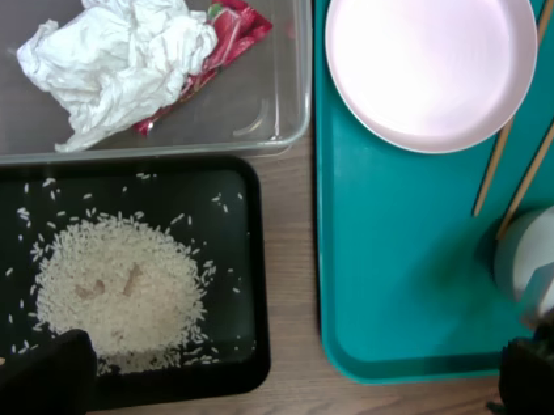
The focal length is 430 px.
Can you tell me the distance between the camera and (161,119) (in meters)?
0.354

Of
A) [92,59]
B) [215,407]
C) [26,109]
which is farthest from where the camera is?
[215,407]

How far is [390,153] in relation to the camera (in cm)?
37.0

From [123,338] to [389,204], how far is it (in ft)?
0.832

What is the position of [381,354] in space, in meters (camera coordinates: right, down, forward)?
(0.095, 0.133, 0.382)

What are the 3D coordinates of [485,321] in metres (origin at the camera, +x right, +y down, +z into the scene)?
(0.195, 0.107, 0.387)

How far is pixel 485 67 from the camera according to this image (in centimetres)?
36.7

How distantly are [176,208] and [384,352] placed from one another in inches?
8.85

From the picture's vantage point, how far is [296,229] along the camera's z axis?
371 millimetres

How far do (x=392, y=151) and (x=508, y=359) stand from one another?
11.61 inches

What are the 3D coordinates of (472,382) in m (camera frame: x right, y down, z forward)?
(0.185, 0.167, 0.393)

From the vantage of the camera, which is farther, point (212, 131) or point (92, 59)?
point (212, 131)

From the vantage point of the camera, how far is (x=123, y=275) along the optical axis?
35.9 centimetres

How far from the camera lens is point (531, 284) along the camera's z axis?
25.0 cm

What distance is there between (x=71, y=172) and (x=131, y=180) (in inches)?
1.80

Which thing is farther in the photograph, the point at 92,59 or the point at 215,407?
the point at 215,407

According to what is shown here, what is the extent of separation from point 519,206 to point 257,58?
273 mm

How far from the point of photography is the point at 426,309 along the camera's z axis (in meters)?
0.382

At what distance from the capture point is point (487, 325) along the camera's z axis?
1.271 feet

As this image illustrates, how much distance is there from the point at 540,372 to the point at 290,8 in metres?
0.339

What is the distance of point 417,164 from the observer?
0.372 metres

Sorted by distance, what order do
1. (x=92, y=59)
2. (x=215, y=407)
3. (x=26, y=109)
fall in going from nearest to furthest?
(x=92, y=59), (x=26, y=109), (x=215, y=407)
